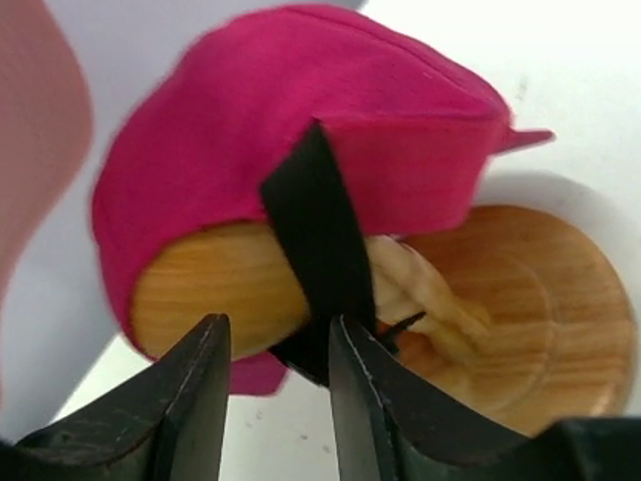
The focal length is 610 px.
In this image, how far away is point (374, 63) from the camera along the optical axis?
0.16 m

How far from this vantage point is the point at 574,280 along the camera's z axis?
1.011 feet

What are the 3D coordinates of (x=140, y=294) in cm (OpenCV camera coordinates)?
(-5.1, 1.5, 17.0)

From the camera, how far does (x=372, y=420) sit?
8.3 cm

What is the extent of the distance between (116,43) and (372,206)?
0.39m

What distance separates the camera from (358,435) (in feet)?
0.30

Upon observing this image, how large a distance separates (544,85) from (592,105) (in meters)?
0.04

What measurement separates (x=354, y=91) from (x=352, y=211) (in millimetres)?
32

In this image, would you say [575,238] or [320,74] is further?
[575,238]

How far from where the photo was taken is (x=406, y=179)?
0.542ft

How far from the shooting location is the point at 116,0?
459 mm

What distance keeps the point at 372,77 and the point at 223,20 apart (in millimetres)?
396

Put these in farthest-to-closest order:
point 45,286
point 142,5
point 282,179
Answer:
point 45,286
point 142,5
point 282,179

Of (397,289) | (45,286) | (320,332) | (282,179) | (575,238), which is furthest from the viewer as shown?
(45,286)

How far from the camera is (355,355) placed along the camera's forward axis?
0.11 meters

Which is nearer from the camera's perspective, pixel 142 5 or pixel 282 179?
pixel 282 179

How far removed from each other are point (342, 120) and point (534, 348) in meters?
0.20

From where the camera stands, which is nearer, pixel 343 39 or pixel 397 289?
pixel 343 39

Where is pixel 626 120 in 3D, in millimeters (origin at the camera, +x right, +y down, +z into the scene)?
(171, -67, 349)

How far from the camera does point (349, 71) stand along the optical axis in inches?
6.28

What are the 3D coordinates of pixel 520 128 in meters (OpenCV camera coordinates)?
(0.124, -0.070, 0.387)

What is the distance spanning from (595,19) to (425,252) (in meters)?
0.18

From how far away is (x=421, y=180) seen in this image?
0.552 feet
